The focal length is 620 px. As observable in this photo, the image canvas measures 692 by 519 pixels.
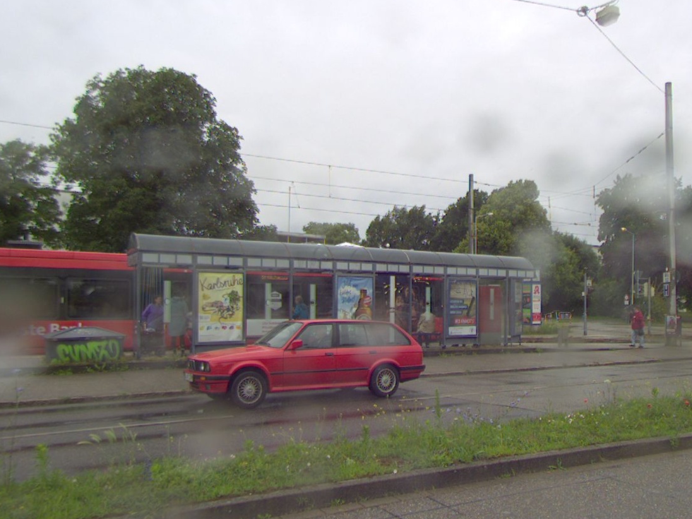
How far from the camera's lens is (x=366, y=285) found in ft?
60.4

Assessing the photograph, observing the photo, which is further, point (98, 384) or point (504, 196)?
point (504, 196)

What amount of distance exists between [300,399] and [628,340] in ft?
56.9

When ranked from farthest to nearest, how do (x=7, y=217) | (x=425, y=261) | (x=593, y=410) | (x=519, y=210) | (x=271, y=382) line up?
1. (x=519, y=210)
2. (x=7, y=217)
3. (x=425, y=261)
4. (x=271, y=382)
5. (x=593, y=410)

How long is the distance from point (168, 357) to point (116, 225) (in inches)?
1287

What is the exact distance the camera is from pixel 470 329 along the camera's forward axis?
20.0m

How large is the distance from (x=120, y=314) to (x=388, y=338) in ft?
40.0

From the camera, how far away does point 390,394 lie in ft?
36.3

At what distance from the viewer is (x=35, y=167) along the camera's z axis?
183 feet

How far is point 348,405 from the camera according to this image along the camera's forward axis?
10.8 m

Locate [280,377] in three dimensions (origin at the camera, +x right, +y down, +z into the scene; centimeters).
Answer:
(-106, 187, 1029)

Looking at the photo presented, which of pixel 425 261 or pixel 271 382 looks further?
pixel 425 261

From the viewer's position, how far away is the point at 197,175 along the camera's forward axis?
49735 millimetres

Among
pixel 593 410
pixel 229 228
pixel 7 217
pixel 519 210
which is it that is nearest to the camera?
pixel 593 410

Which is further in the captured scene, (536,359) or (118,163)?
(118,163)

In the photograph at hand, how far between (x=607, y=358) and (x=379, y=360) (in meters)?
10.2

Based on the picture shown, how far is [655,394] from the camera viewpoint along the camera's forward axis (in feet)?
25.8

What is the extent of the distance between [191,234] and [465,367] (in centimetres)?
3784

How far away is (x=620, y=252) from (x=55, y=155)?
56.5 meters

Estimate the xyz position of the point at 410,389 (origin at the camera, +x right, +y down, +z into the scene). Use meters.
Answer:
(1.23, 2.35, 11.53)

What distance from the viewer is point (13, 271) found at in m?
19.5

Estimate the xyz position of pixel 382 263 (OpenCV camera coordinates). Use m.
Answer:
(1.14, 0.13, 18.77)

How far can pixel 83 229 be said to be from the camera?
48.2 meters
